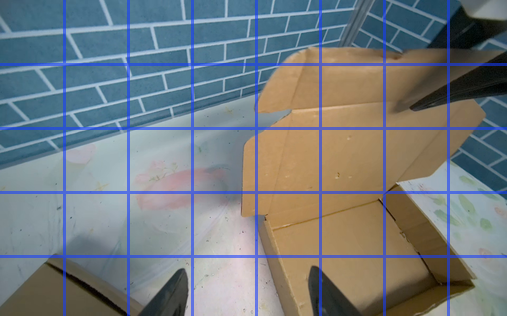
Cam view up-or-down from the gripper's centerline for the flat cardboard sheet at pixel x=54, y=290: down
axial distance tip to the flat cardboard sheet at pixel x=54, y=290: 2.5 inches
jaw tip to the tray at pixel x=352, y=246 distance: 12.1 inches
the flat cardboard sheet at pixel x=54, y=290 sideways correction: left by 8.5 inches
